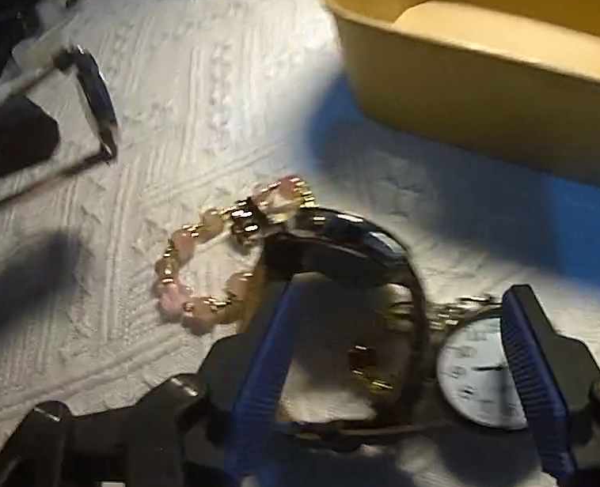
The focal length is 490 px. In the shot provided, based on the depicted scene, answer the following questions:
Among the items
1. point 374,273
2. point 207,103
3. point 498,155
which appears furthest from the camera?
point 207,103

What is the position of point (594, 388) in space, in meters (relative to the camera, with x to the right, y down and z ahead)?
(0.050, 0.028, 0.072)

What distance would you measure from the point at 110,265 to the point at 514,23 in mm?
228

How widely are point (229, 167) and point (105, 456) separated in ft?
0.48

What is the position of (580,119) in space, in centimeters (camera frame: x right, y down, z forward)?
(9.2, -3.9, 13.7)

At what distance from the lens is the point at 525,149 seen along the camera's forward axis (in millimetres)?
164

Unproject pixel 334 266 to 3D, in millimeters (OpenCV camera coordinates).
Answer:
(10, 7, 149)

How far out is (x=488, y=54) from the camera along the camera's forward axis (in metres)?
0.13

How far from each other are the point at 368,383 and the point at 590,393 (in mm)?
77

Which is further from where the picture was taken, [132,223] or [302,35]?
[302,35]

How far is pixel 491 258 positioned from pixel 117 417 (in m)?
0.13

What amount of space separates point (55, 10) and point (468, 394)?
385 millimetres

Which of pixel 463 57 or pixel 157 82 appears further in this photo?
pixel 157 82

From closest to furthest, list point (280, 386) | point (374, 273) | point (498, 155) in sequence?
point (280, 386) → point (374, 273) → point (498, 155)

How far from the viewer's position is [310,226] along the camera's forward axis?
0.467 feet

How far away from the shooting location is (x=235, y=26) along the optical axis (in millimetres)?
267

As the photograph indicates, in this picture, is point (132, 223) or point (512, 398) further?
point (132, 223)

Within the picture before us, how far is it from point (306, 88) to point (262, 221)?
8.2 centimetres

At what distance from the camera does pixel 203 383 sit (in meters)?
0.09

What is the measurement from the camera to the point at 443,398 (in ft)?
0.41

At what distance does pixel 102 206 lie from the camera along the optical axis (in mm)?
206

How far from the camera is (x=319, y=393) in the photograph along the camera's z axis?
0.478ft

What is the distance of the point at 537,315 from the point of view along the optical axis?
9.7cm
